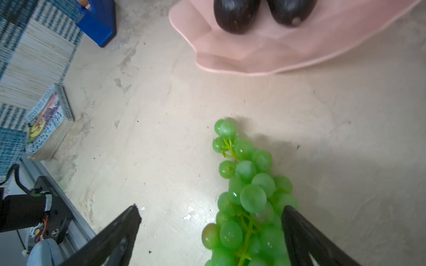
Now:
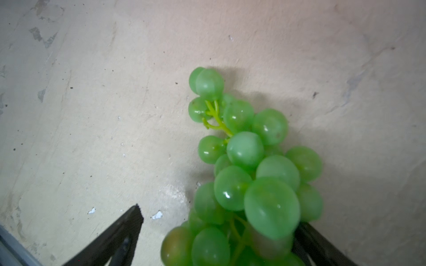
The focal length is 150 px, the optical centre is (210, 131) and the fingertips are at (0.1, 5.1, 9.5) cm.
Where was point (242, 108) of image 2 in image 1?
[247, 146]
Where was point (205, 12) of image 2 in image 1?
[229, 84]
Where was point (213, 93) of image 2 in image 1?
[229, 136]
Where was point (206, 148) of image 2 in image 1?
[224, 168]
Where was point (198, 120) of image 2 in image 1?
[219, 151]
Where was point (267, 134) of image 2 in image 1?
[259, 164]
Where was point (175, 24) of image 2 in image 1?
[210, 89]
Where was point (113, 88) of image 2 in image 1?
[166, 125]
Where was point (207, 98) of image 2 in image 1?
[225, 138]
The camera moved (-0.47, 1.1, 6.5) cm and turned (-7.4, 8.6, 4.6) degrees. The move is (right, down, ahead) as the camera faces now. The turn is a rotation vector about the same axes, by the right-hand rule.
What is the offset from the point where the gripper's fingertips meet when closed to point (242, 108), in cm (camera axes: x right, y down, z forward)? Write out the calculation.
Same point in image 1: (247, 146)
Lens distortion: small, but non-square pixels can throw off triangulation
Estimated depth ~ 8.8 cm
Right of the camera = (x - centre x) * depth / focal length = (242 - 210) * 8.8 / 150 = 1.9 cm
Down from the camera = (y - centre y) * depth / focal length = (108 - 131) * 8.8 / 150 = -1.3 cm
Offset = (right, down, depth) - fingertips = (1.9, -1.3, 8.8) - (0.1, 5.1, 9.5) = (1.8, -6.4, -0.7) cm
Would the fingertips close on that exact spot? no
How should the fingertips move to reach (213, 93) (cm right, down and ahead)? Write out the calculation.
Same point in image 1: (229, 136)
Lens distortion: small, but non-square pixels can throw off triangulation
Estimated depth ~ 10.2 cm
Right of the camera ~ 0.2 cm
Down from the camera ~ -2.4 cm
Offset = (right, down, depth) - fingertips = (0.2, -2.4, 10.2) - (0.1, 5.1, 9.5) = (0.1, -7.5, 0.7) cm
Would the fingertips close on that exact spot? no
